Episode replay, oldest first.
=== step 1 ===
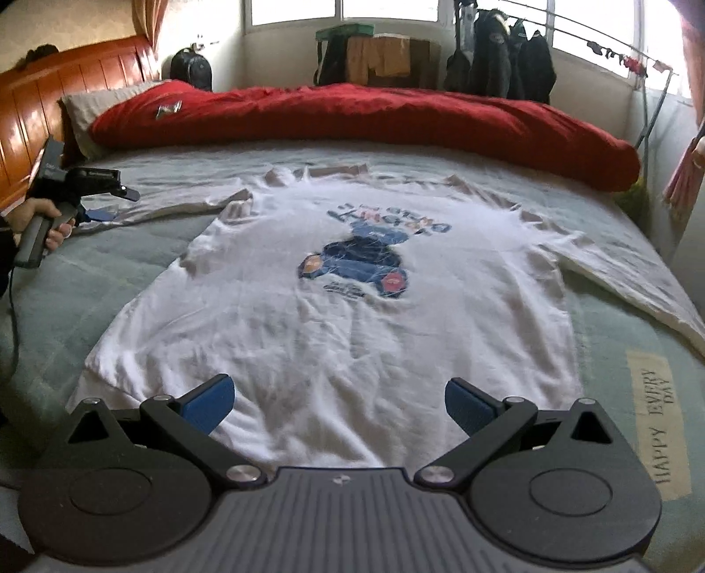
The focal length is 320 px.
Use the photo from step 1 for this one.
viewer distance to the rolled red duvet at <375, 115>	664 mm
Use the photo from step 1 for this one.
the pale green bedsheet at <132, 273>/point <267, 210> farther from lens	point <267, 210>
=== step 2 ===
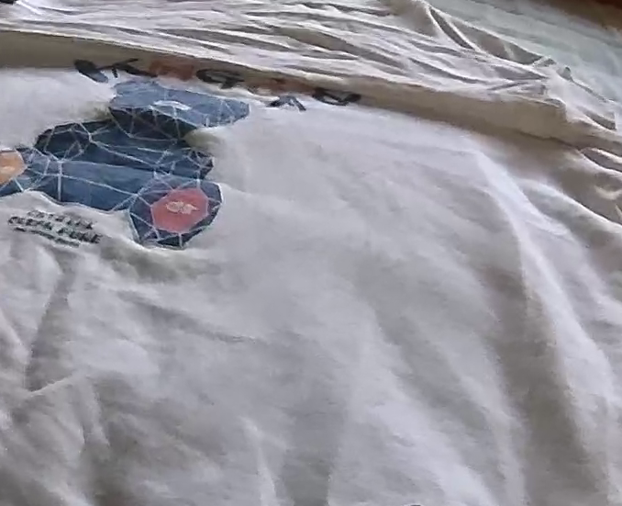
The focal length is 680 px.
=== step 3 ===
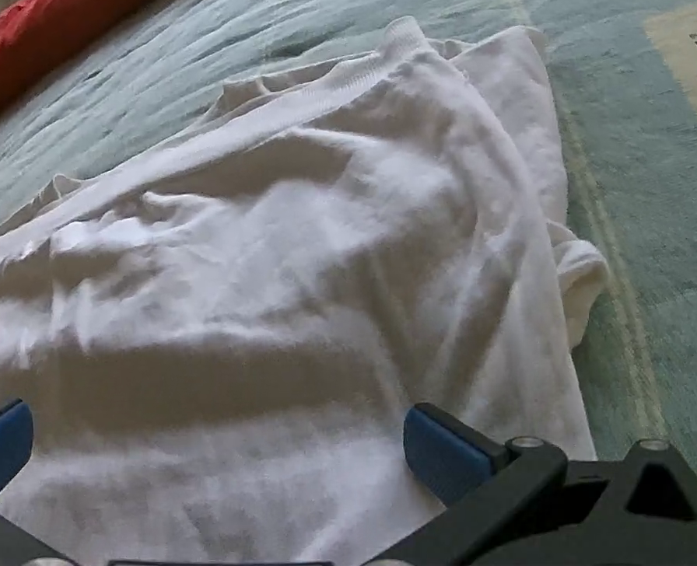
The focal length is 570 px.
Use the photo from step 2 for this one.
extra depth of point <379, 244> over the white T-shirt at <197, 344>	48 mm
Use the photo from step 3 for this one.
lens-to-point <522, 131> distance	193 mm
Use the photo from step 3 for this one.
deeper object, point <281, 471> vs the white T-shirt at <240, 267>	the white T-shirt at <240, 267>
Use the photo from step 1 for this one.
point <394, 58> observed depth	1405 mm
